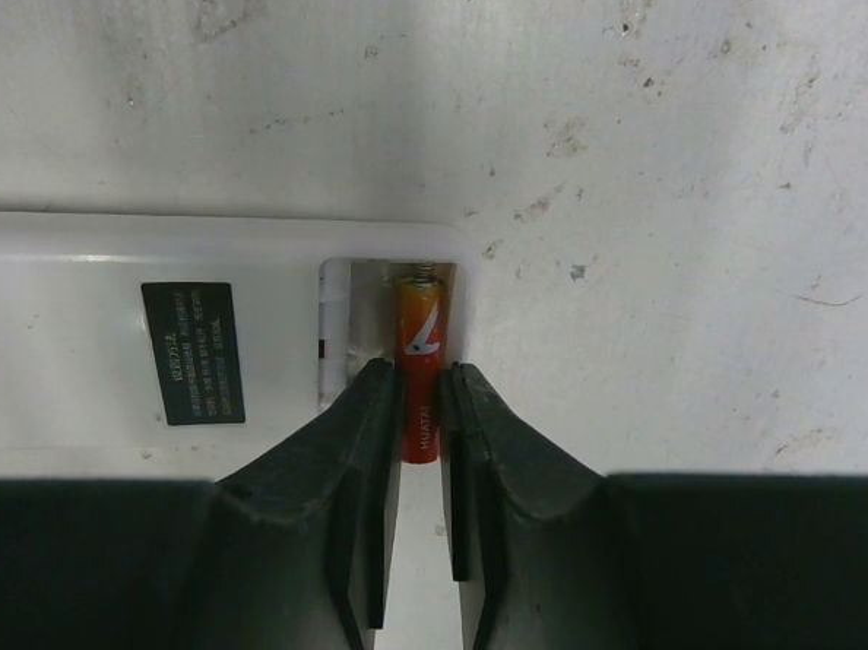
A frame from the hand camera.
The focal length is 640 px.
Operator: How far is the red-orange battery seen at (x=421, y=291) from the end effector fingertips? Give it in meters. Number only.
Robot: 0.026
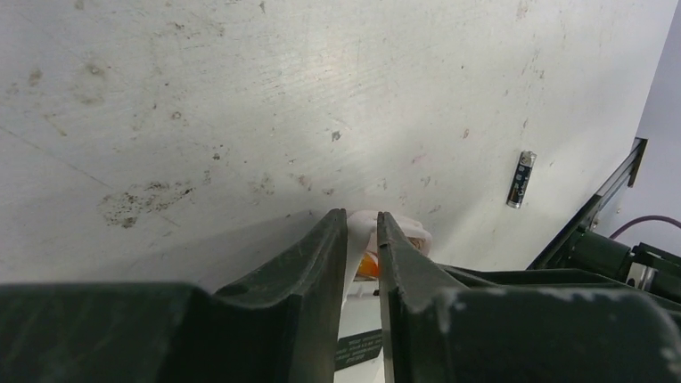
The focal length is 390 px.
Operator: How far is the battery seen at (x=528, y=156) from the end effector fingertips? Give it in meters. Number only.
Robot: 0.174
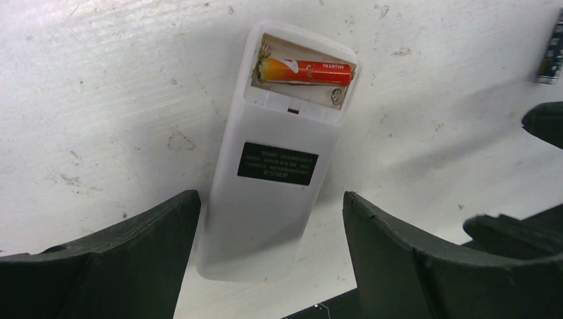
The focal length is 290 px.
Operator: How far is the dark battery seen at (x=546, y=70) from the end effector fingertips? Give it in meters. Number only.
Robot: 0.183
